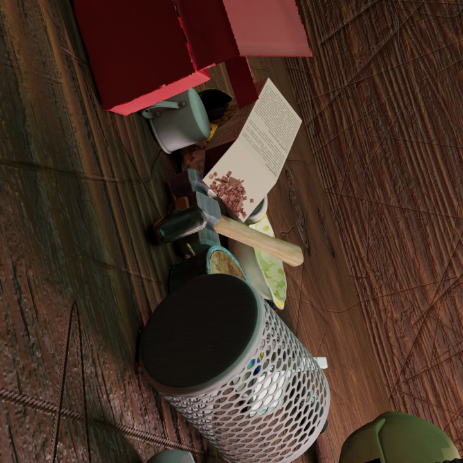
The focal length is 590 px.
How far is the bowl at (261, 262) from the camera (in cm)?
107.6
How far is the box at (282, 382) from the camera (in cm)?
93.8
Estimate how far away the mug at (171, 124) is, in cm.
86.7
